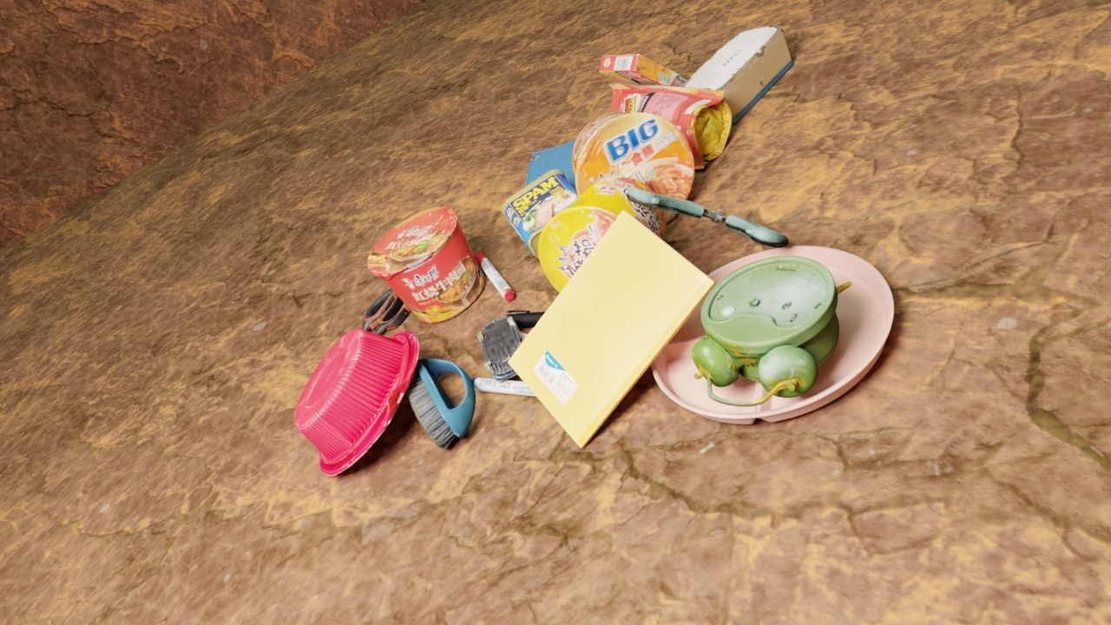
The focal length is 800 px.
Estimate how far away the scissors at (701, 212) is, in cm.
84.6
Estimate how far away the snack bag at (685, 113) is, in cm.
112.1
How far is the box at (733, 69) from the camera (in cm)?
115.1
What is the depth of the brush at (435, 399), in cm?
89.8
